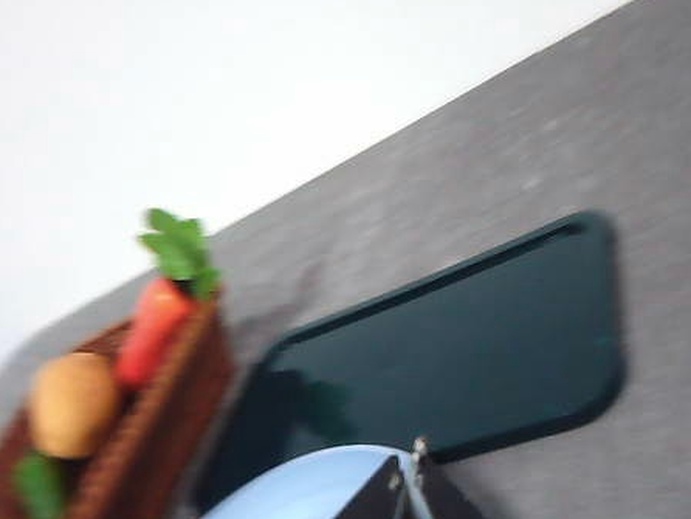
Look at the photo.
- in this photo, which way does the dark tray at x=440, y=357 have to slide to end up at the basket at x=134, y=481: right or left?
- Left
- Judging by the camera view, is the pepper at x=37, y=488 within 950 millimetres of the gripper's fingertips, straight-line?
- Yep
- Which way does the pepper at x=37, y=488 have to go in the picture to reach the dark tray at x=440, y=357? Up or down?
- Up
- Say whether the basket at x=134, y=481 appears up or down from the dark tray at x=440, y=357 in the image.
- Down
